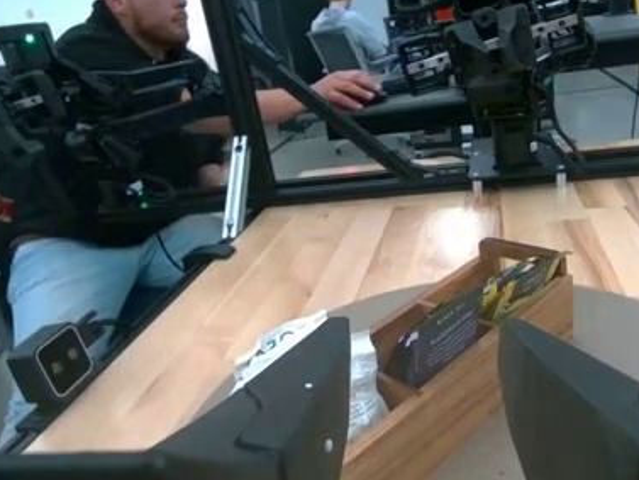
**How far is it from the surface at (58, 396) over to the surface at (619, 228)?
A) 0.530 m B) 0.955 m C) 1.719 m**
A

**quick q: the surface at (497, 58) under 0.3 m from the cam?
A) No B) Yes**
A

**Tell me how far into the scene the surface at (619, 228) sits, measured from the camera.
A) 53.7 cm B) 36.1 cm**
A

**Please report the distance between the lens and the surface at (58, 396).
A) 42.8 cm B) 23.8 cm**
A

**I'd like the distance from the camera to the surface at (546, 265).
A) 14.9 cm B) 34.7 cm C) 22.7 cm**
B

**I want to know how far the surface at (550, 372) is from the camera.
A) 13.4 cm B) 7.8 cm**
B

